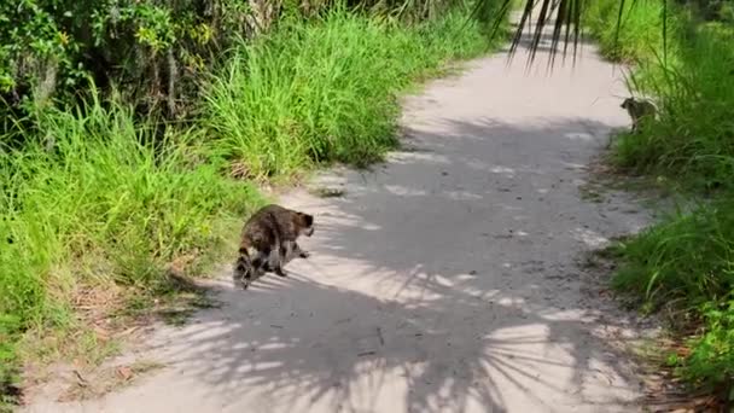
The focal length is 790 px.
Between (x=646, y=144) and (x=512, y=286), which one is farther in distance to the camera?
(x=646, y=144)

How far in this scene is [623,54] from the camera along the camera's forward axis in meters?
12.5

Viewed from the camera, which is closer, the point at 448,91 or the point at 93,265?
the point at 93,265

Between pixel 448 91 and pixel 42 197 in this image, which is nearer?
pixel 42 197

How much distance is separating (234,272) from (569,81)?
25.6ft

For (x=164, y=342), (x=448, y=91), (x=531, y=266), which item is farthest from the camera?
(x=448, y=91)

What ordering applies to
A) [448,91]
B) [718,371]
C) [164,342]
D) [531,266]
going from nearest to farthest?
[718,371], [164,342], [531,266], [448,91]

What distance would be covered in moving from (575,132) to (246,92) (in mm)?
3532

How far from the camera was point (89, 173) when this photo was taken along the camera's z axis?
4215 millimetres

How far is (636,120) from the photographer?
6.61m

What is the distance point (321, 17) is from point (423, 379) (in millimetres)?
5820

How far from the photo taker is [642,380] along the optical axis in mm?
3023

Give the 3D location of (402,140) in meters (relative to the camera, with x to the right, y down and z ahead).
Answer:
(0.32, -0.60, 7.18)

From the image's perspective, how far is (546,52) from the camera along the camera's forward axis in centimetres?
1381

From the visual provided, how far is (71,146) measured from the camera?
4.50 meters

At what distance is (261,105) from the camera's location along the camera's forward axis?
5957 mm

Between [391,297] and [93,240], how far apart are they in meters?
1.52

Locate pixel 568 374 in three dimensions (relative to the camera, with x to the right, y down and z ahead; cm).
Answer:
(78, 66, 308)

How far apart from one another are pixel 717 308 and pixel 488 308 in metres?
0.98

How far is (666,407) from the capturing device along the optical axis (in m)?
2.80

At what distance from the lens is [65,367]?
319 cm

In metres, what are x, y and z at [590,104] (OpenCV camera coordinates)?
(2.63, -1.20, 9.28)

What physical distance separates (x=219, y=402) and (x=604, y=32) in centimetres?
1256
